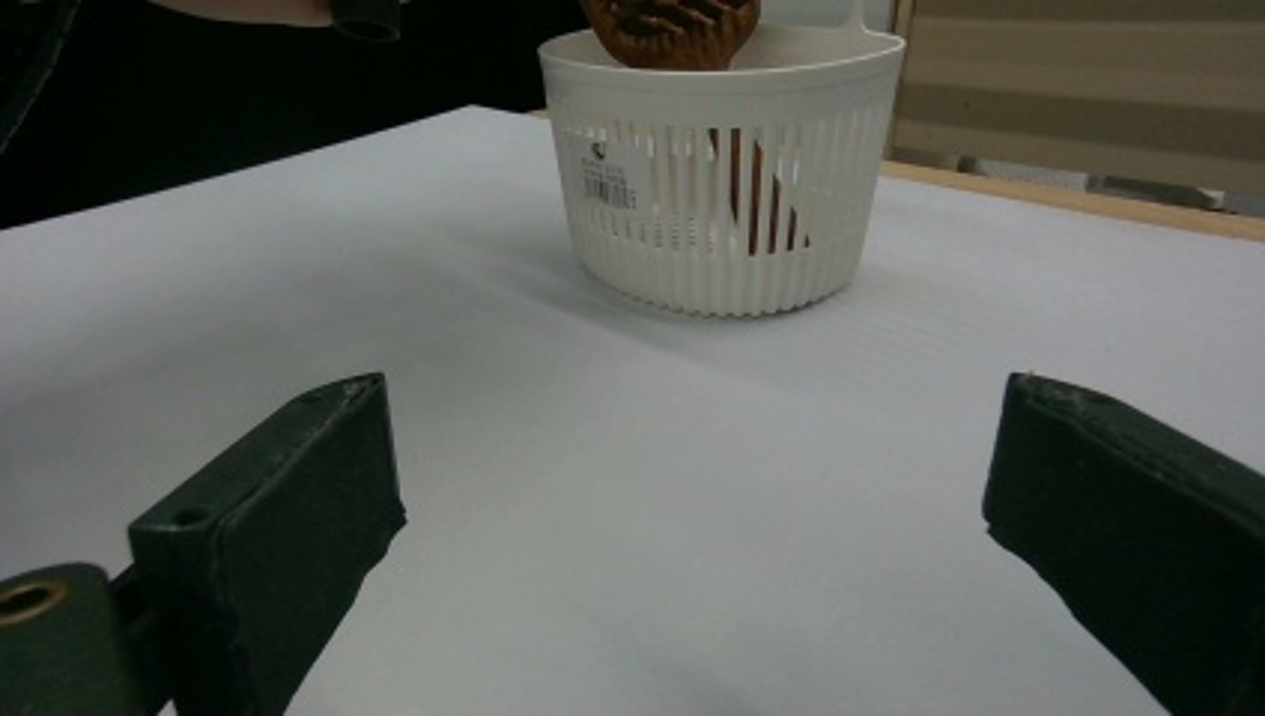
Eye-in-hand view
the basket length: 13.6 cm.
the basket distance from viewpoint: 23.9 cm.
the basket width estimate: 9.7 cm.
